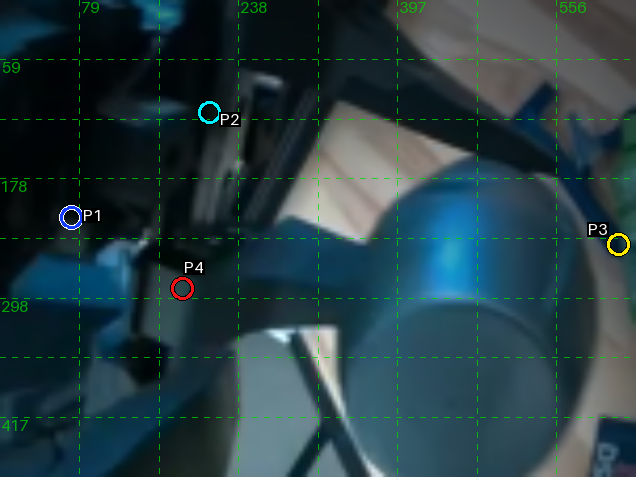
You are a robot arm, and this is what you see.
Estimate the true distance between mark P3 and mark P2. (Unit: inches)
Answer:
8.9
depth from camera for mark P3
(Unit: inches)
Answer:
12.3
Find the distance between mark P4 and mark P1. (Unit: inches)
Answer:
1.2
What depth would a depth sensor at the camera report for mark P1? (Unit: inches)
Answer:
6.1
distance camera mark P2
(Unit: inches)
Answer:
6.8
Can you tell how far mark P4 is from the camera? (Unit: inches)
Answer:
6.6
